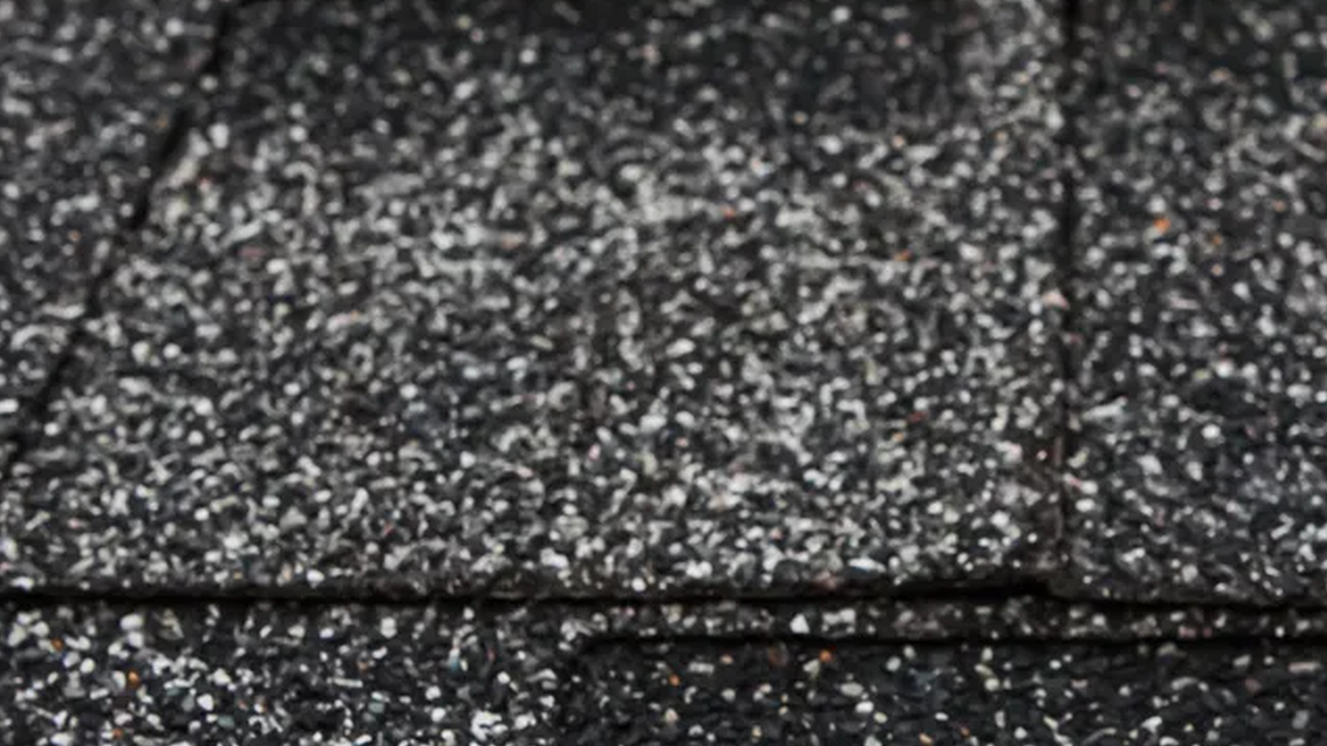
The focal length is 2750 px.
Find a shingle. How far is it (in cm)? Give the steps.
Position in the image: (579, 301)
Edges: (67, 383), (1052, 222)
Size in the image = √((1052 − 67)² + (383 − 222)²) = 998 px
Physical size ≈ 13.1 cm
Distance = focal length × physical size / size in the image = 2750 × 13.1 / 998 = 36.1 cm
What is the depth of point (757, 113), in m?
0.384
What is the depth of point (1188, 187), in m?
0.375
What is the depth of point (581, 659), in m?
0.328
